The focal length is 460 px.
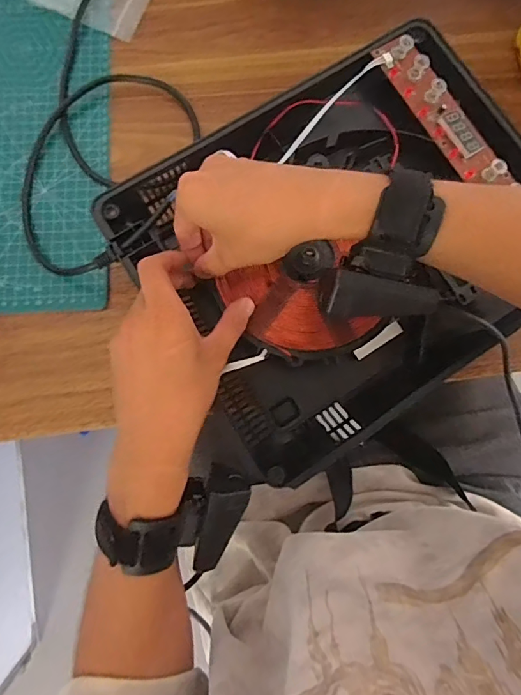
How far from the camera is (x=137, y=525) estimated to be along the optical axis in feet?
0.946

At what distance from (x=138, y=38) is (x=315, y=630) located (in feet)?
1.715

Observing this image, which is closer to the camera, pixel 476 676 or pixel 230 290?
pixel 476 676

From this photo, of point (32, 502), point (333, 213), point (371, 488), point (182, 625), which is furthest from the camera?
point (32, 502)

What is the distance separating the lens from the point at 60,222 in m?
0.414

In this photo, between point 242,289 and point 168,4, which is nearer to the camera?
point 242,289

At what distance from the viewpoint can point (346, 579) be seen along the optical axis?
0.329 m

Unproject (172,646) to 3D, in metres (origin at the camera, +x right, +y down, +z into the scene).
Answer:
(-0.058, 0.195, 0.320)

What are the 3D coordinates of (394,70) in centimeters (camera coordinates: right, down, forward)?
(11.6, -24.0, 38.5)

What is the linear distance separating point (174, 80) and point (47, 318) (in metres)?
0.259

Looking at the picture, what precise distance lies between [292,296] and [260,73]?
25.0cm

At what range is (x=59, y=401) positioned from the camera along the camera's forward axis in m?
0.399

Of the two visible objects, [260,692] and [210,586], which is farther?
[210,586]

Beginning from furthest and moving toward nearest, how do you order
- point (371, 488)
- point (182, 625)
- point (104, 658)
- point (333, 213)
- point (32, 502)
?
point (32, 502), point (371, 488), point (182, 625), point (104, 658), point (333, 213)

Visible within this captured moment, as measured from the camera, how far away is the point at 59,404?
399 millimetres

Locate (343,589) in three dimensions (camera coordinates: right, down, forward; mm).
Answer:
(54, 158, 317)

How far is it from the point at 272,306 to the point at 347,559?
0.632ft

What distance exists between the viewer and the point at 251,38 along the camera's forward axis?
0.447 metres

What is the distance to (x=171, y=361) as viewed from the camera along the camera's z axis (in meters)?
0.293

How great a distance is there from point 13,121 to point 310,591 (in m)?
0.471

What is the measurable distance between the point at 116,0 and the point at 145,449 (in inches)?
17.54

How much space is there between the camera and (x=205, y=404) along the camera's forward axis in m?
0.306

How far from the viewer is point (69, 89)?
0.429 m
